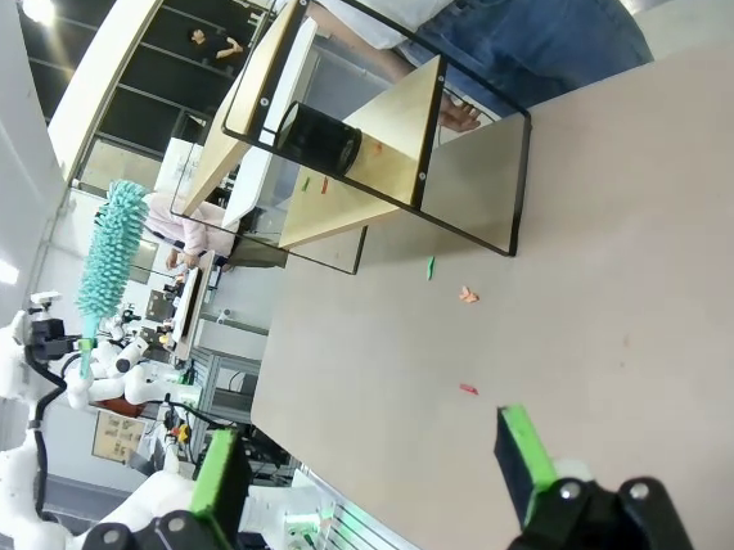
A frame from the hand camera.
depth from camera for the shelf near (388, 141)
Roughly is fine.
55 cm
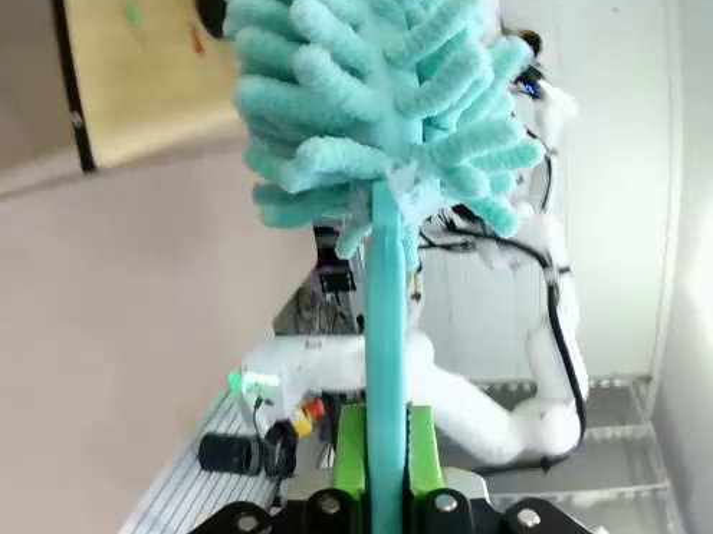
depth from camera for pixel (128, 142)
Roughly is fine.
33 cm
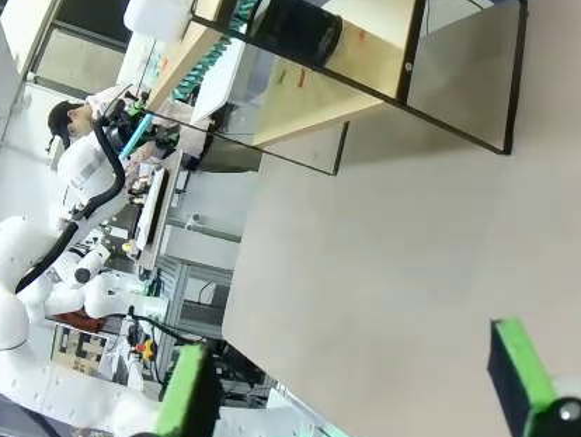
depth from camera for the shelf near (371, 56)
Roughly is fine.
51 cm
